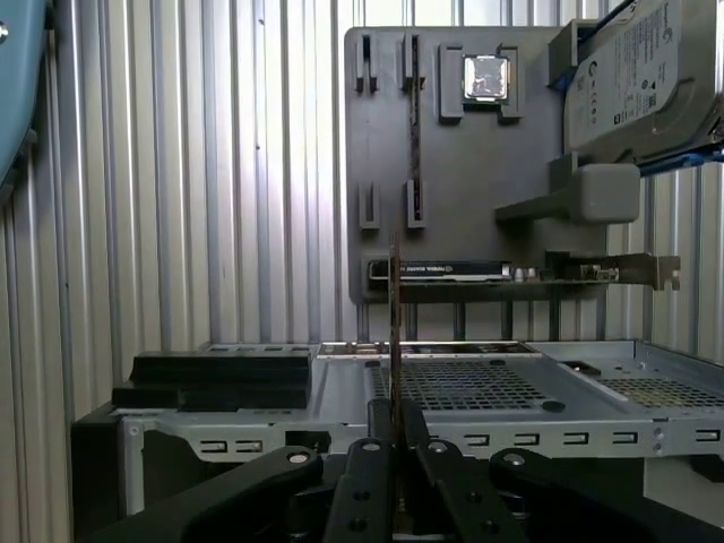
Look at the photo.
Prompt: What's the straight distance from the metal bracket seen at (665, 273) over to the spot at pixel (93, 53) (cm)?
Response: The distance of the metal bracket seen at (665, 273) from the spot at pixel (93, 53) is about 42.2 centimeters.

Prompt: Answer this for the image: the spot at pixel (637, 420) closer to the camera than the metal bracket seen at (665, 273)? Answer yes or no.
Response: Yes.

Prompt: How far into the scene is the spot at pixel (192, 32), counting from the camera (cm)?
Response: From the lens, the spot at pixel (192, 32) is about 34.4 centimeters away.

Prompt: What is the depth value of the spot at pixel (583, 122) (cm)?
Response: The camera sees the spot at pixel (583, 122) at a depth of 31.9 centimeters.

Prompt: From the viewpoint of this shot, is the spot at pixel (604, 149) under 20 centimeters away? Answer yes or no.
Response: No.

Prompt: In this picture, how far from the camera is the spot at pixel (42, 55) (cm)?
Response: The range from the camera to the spot at pixel (42, 55) is 34.1 centimeters.

